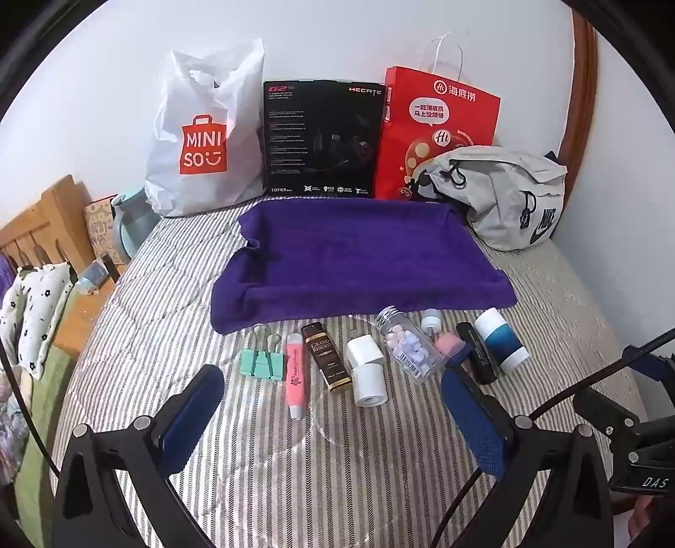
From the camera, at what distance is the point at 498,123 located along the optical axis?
432 mm

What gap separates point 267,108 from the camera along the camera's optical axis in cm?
35.3

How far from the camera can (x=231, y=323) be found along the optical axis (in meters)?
0.259

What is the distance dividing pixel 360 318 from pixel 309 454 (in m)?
0.155

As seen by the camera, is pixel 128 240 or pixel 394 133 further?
pixel 128 240

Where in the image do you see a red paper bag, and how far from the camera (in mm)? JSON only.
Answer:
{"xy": [435, 127], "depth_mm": 363}

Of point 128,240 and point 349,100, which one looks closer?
point 349,100

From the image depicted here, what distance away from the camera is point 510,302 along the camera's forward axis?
30.5cm

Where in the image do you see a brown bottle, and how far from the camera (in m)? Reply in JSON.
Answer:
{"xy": [329, 356], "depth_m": 0.242}

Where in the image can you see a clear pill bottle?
(407, 342)

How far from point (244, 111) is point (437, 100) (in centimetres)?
32.2

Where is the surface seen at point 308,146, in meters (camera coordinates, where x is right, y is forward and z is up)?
(-0.045, 0.413, 0.262)

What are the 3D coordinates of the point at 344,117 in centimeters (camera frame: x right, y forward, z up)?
(1.8, 37.5, 30.3)

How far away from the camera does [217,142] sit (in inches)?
13.01

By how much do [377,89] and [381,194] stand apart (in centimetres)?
20.8

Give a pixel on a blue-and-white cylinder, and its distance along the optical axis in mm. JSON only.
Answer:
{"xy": [501, 339], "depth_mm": 237}

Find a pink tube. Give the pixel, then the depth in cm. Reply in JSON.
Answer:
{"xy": [294, 380], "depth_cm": 22.1}

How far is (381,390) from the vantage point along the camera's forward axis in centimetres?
20.4

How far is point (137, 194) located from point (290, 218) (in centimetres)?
34.8

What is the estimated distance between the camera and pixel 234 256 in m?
0.289

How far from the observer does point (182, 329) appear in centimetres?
26.2

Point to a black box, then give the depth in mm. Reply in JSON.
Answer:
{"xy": [321, 139], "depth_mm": 404}
